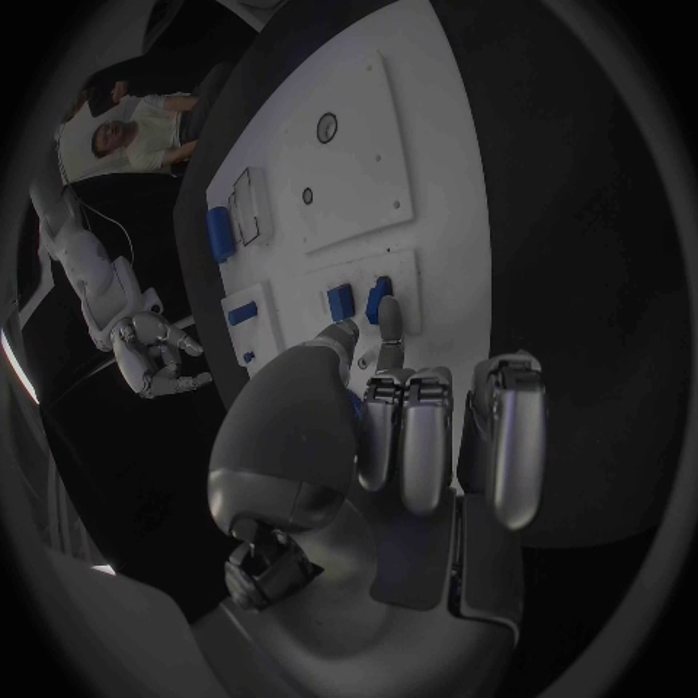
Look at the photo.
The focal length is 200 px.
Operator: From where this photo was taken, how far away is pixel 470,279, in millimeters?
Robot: ~122 mm.
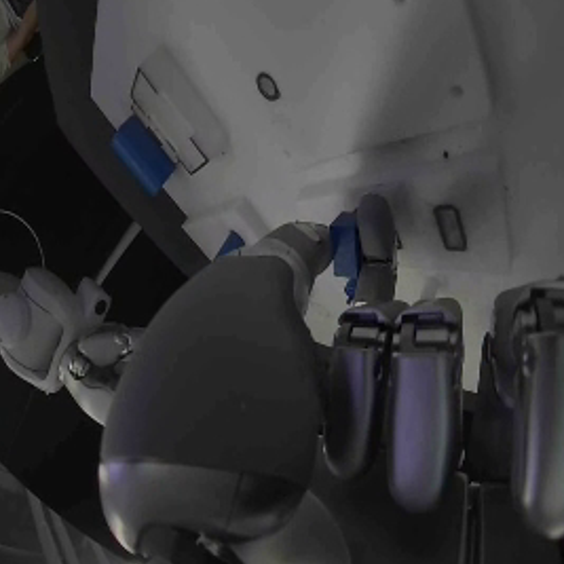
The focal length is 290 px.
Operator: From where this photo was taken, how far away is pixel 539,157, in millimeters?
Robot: ~75 mm.
